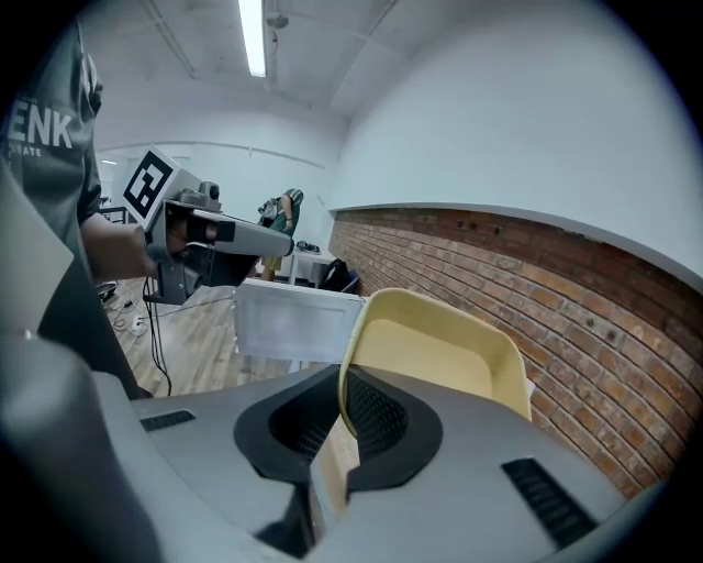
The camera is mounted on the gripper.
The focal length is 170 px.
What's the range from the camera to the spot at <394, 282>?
1110 millimetres.
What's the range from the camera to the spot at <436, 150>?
662 millimetres.
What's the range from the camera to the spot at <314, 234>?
2665 millimetres.
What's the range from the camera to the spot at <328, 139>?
2129 millimetres.
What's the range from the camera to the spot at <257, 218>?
2327 millimetres.
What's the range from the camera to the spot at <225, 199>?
2061 millimetres.
